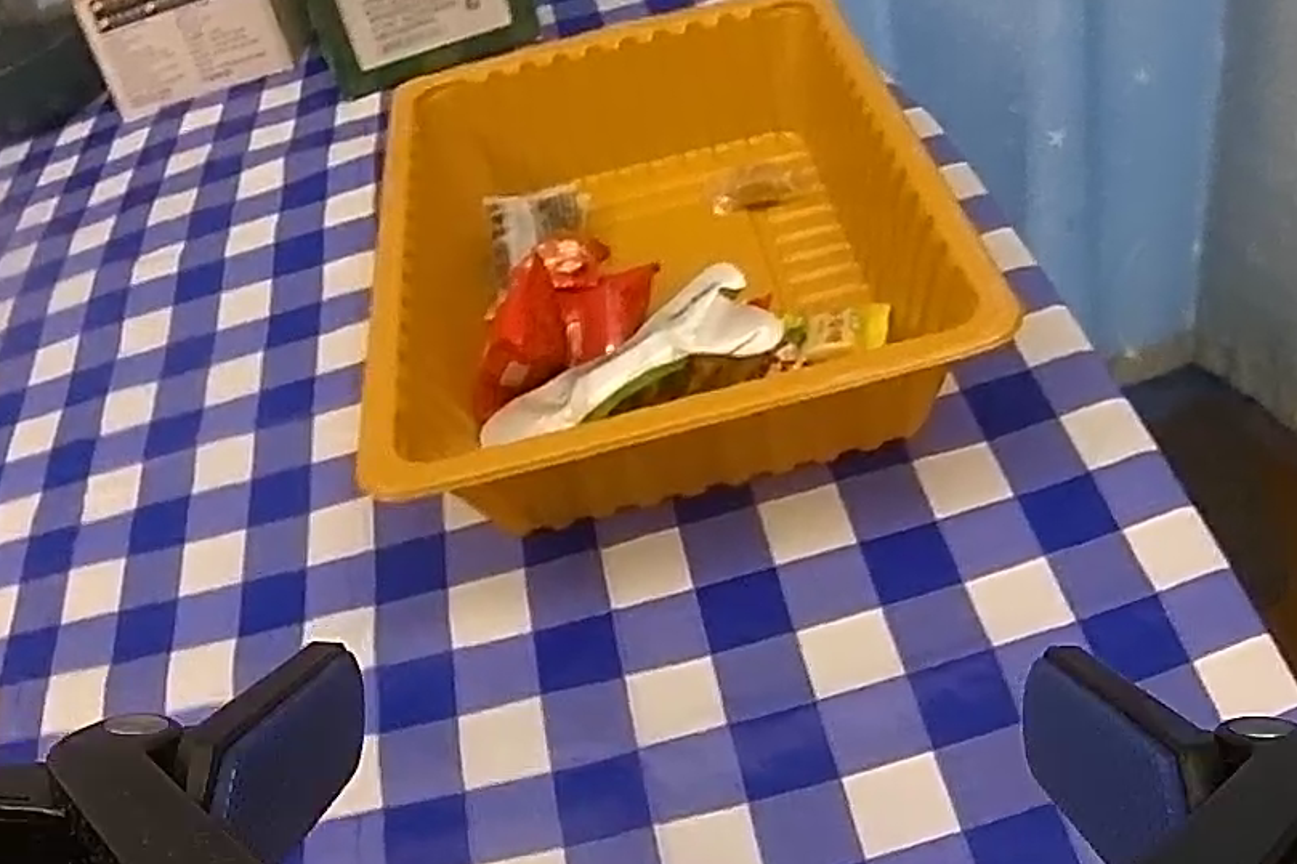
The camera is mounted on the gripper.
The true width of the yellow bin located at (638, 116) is 8.3 inches.
